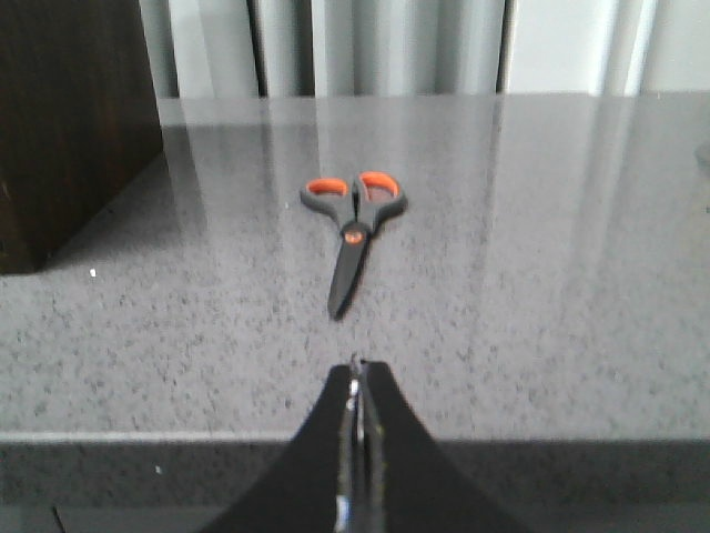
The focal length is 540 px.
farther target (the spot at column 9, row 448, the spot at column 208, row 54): spot at column 208, row 54
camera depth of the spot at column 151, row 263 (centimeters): 33
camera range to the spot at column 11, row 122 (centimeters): 30
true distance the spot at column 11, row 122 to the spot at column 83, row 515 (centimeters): 21
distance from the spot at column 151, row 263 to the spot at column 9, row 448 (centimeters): 14
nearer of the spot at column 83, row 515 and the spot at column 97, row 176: spot at column 83, row 515
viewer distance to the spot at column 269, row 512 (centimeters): 7
